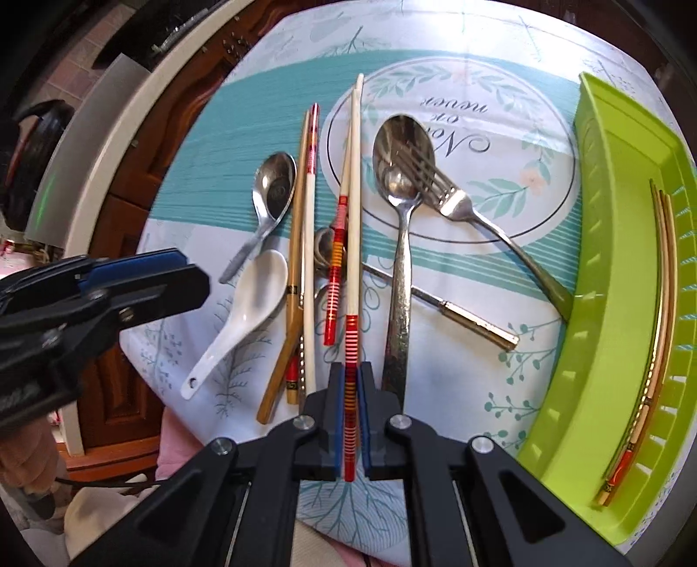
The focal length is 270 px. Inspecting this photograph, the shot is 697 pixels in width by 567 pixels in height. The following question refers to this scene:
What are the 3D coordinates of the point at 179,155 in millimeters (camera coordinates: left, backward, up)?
(231, -268, 198)

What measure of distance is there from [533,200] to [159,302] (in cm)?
20.1

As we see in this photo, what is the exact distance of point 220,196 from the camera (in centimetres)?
21.6

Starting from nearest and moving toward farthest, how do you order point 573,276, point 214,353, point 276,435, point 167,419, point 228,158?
point 276,435, point 573,276, point 214,353, point 228,158, point 167,419

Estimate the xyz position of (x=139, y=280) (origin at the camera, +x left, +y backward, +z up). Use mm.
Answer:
(76, -74, 7)

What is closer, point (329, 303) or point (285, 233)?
point (329, 303)

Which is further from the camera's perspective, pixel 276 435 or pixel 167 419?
pixel 167 419

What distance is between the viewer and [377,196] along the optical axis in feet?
0.536

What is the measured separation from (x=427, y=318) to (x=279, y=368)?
93 mm

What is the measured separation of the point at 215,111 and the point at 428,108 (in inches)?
11.12

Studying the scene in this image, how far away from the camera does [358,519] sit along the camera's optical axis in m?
0.133

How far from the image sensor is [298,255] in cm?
17.2

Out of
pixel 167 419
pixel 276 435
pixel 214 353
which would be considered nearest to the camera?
pixel 276 435

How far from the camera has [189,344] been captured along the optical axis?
0.206 metres

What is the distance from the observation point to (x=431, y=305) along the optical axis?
0.473ft

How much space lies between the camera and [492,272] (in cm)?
13.5

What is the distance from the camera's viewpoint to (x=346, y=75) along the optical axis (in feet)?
0.630

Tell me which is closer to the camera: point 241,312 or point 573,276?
point 573,276

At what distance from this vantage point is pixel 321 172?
181 millimetres

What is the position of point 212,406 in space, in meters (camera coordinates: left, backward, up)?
(0.114, -0.187, -0.087)

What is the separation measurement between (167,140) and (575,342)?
57.7cm

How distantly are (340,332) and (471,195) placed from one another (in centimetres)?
11.7

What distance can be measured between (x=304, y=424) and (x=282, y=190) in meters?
0.170
